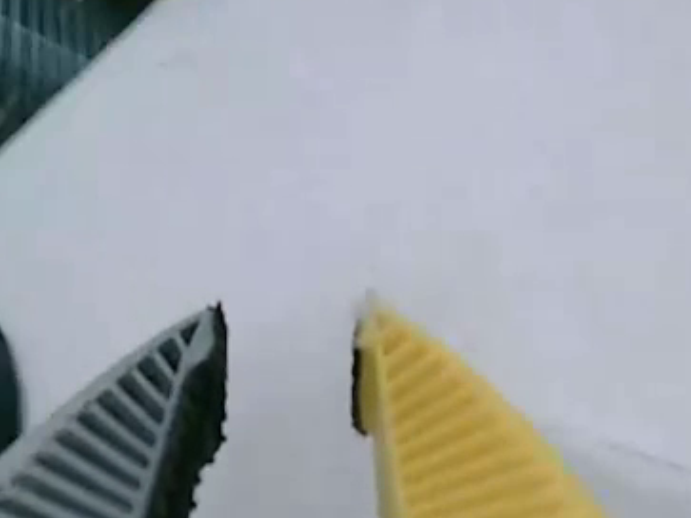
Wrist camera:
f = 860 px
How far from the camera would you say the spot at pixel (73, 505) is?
9 centimetres
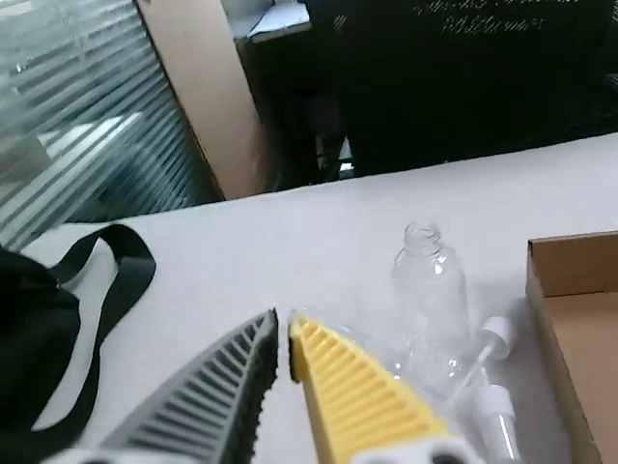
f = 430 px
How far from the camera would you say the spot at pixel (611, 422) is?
22 centimetres
